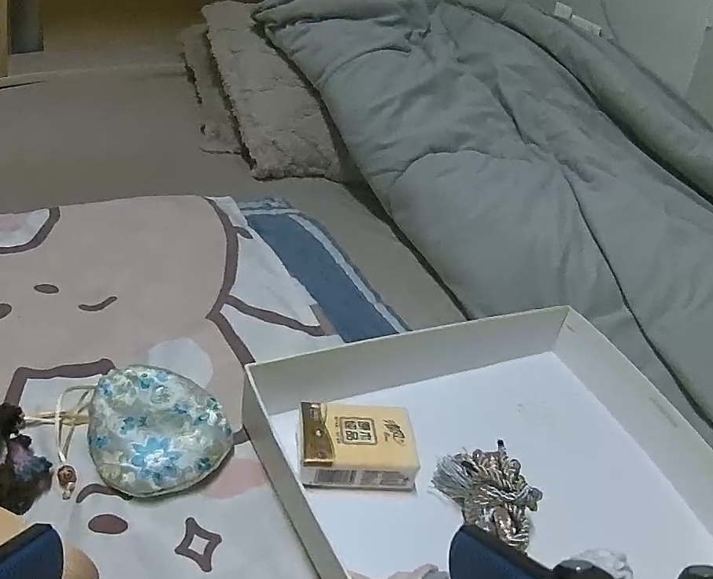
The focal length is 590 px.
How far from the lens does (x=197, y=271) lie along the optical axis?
51.0 centimetres

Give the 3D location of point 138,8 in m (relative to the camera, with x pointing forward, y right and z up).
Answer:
(1.148, -0.449, 0.653)

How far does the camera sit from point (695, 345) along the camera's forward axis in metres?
0.44

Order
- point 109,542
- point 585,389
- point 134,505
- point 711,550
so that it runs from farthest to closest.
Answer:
1. point 585,389
2. point 711,550
3. point 134,505
4. point 109,542

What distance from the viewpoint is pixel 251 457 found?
1.187ft

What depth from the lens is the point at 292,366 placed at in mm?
382

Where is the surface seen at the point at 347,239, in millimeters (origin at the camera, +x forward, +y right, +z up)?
(679, -10, 58)

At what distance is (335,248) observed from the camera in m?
0.60

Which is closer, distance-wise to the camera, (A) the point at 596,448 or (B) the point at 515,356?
(A) the point at 596,448

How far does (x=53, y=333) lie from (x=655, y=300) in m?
0.51

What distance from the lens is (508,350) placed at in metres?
0.50

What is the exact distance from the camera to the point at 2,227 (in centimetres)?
50.6

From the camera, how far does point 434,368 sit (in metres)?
0.46

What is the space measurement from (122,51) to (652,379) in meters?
1.16

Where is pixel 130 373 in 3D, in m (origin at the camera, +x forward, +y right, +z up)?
(0.361, -0.148, -0.053)

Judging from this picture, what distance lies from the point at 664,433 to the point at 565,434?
0.09 meters

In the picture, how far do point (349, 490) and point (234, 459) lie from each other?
76mm

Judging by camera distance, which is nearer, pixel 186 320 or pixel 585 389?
pixel 186 320

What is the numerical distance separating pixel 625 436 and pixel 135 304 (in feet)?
1.41

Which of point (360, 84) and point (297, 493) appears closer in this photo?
point (297, 493)

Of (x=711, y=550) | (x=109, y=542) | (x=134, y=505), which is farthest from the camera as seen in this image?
(x=711, y=550)

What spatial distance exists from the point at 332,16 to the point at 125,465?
684mm

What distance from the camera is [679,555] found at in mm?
358
